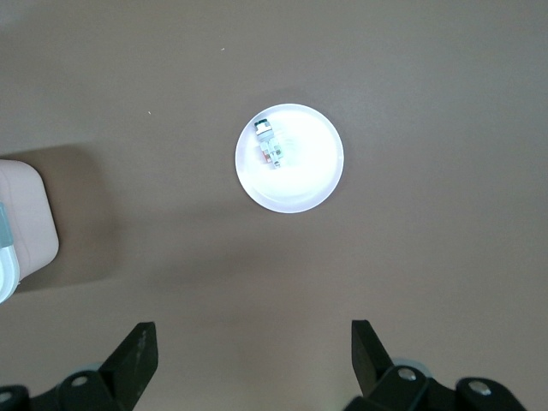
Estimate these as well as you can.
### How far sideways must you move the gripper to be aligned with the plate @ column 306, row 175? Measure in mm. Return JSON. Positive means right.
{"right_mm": 69}

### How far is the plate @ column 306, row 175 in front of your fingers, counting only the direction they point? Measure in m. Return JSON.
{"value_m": 0.427}

